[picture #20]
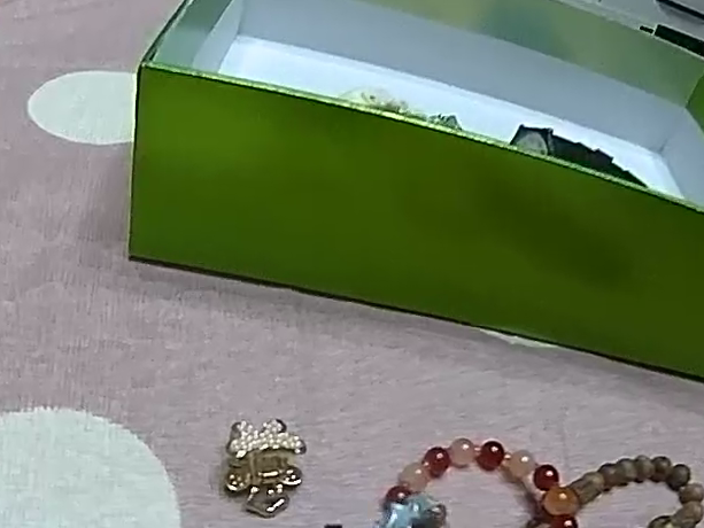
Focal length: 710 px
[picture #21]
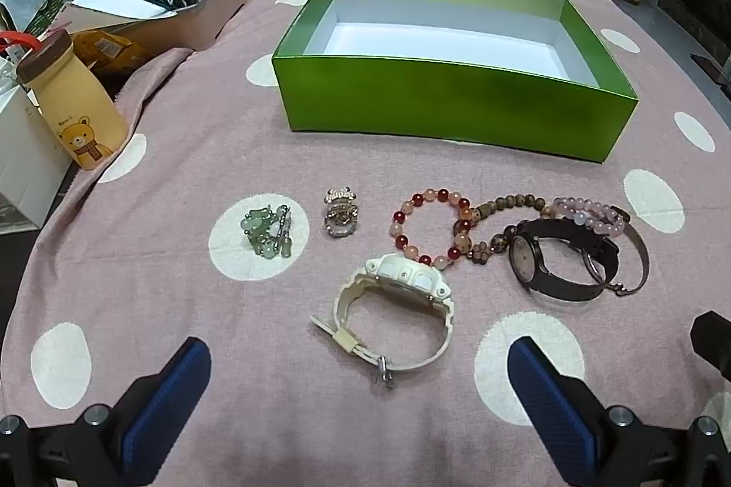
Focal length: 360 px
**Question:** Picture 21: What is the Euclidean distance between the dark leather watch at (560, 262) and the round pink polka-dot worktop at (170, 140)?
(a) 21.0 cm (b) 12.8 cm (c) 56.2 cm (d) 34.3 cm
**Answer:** d

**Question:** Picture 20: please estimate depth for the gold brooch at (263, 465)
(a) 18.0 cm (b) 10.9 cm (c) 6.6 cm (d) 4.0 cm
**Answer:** a

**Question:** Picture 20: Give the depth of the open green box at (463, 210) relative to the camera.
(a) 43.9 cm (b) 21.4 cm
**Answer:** b

